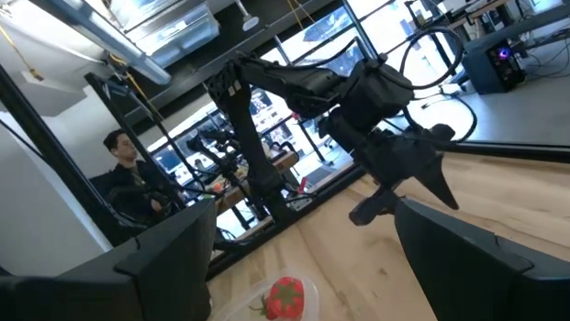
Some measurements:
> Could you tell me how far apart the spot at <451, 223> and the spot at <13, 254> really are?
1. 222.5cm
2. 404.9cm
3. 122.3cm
2
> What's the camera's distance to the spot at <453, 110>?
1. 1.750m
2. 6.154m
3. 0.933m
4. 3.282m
4
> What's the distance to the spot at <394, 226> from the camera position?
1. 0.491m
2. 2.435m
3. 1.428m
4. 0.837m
1
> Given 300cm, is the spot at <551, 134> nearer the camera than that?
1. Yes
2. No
1
